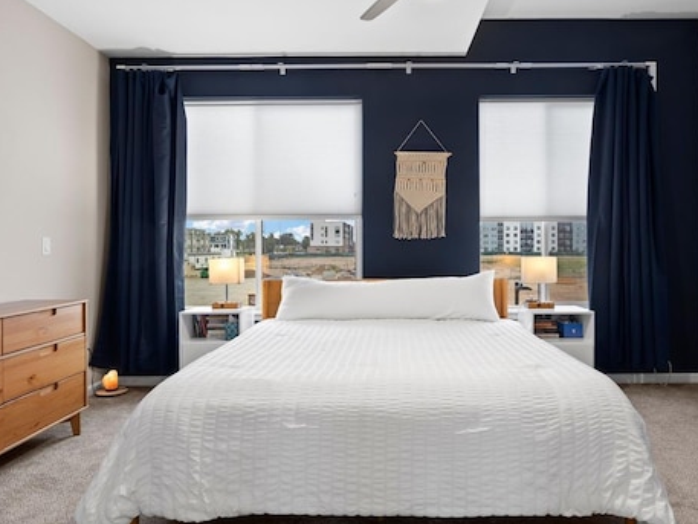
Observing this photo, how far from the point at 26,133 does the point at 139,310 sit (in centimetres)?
146

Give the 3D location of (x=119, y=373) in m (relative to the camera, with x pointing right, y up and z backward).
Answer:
(-1.74, -0.85, -4.33)

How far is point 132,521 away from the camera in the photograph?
1.88 m

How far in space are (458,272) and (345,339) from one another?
172 cm

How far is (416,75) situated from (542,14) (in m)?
1.05

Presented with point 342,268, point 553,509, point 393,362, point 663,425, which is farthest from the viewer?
point 342,268

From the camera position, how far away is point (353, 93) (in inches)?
168

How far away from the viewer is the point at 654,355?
395cm

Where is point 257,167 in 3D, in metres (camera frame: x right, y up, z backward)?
(-0.72, 0.75, -4.39)

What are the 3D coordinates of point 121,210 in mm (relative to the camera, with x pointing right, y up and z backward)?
(-1723, 396, -4296)

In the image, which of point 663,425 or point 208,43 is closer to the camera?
point 663,425

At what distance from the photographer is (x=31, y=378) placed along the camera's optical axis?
9.24 ft

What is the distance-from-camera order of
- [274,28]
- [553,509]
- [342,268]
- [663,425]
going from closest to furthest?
1. [553,509]
2. [663,425]
3. [274,28]
4. [342,268]

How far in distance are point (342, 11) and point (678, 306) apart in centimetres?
327

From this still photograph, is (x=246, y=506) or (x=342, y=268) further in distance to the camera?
(x=342, y=268)

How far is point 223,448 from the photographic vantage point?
176 centimetres

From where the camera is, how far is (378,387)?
6.06ft

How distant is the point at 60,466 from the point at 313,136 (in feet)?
9.12

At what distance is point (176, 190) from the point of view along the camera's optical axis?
4279 mm

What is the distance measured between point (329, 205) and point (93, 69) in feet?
6.56

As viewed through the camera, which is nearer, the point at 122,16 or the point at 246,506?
the point at 246,506

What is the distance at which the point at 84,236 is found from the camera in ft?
13.4

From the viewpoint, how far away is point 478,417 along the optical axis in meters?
1.71
